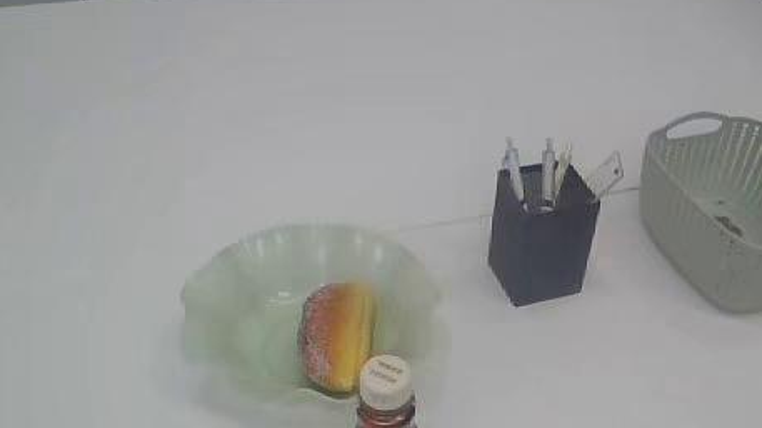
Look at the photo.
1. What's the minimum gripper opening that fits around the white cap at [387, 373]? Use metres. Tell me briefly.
About 0.030 m, judging by the image.
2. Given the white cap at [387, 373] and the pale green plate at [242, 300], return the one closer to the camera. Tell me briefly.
Looks like the white cap.
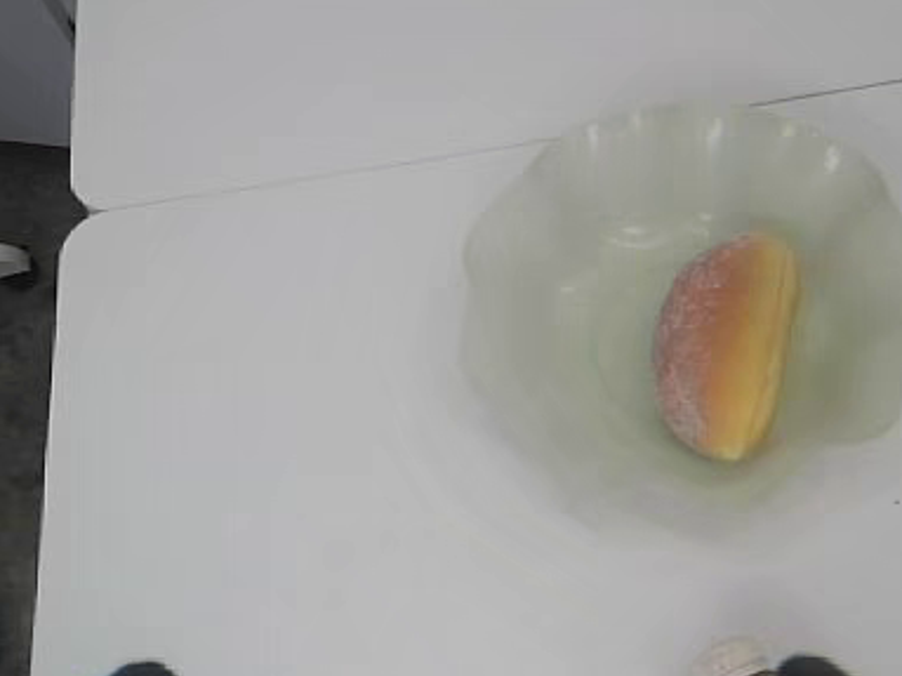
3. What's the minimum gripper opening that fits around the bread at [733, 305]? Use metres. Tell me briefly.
About 0.059 m, judging by the image.
